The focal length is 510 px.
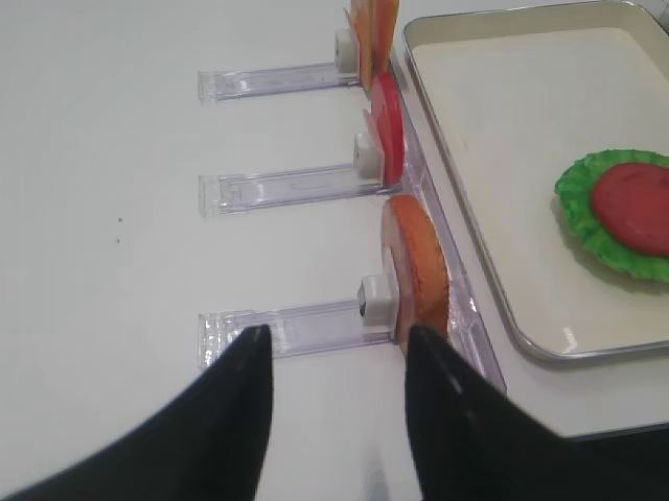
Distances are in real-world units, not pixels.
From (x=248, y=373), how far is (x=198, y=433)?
0.020 metres

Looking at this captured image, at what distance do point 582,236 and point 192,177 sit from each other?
29.9 centimetres

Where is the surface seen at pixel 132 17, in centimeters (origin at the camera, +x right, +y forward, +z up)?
(-22.2, 56.3, 23.0)

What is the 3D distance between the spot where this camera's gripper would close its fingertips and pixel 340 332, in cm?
22.2

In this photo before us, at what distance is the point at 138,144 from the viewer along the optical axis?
0.446 metres

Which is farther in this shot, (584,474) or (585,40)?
(585,40)

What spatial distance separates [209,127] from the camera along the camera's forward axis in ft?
1.500

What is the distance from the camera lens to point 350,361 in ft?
1.072

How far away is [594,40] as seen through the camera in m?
0.514

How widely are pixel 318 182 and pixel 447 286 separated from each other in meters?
0.186

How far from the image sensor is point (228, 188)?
1.362 feet

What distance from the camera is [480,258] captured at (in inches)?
14.59

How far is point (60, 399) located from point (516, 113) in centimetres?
41.5

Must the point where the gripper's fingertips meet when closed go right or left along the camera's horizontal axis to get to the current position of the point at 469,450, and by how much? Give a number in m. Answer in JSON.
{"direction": "right", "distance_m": 0.017}

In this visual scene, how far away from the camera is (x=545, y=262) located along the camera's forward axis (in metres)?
0.369

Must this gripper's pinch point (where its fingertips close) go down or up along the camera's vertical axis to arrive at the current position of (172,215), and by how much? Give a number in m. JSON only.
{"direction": "up", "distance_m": 0.037}

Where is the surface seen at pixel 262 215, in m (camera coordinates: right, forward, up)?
(-0.057, 0.399, 0.009)

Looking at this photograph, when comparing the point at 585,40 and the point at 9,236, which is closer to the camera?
the point at 9,236

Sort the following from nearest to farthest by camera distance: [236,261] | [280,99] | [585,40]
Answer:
[236,261], [280,99], [585,40]

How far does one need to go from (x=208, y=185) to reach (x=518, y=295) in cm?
25.2

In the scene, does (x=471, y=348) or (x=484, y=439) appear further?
(x=471, y=348)

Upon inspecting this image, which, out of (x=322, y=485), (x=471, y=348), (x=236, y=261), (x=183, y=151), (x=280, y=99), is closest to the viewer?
(x=322, y=485)

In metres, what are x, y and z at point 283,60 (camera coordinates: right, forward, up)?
(-0.052, 0.513, 0.167)

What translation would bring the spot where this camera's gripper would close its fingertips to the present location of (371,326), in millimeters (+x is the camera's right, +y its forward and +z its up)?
(22, 207, -35)

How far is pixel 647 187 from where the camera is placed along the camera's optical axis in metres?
0.366

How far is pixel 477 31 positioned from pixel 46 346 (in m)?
0.468

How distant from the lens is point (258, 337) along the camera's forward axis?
0.108 metres
